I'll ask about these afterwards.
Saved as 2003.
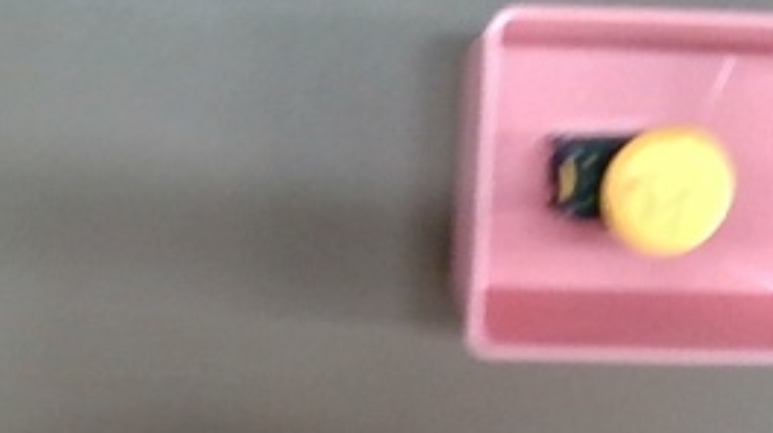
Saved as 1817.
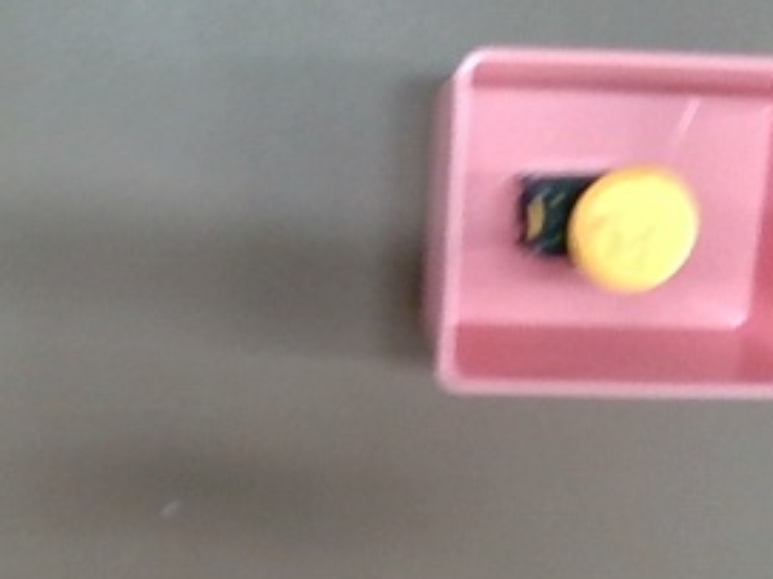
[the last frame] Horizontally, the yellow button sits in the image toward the right.
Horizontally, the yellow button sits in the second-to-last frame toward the right.
